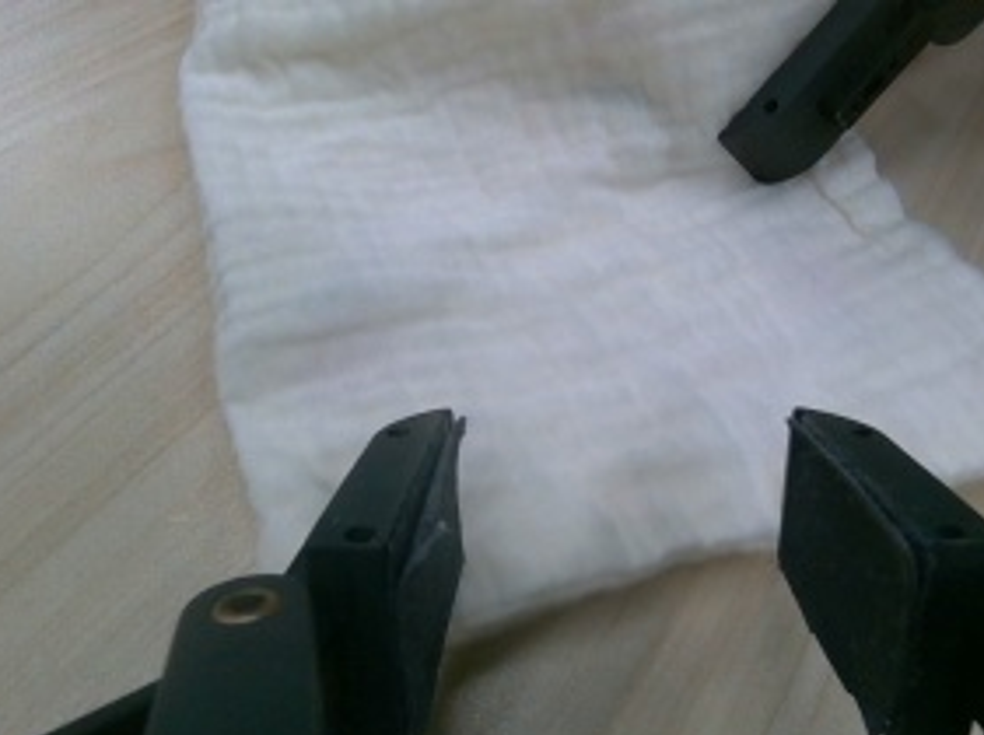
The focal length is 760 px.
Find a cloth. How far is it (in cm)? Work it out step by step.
Location: (579, 278)
Opposite edges: (219, 333), (945, 239)
Size in the image = sqrt((945 - 219)^2 + (333 - 239)^2) = 732 px
Actual size ≈ 15.6 cm
Distance from the camera = focal length * actual size / size in the image = 760 * 15.6 / 732 = 16.2 cm
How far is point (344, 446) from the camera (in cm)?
11.7
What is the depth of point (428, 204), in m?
0.153
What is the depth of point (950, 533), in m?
0.069
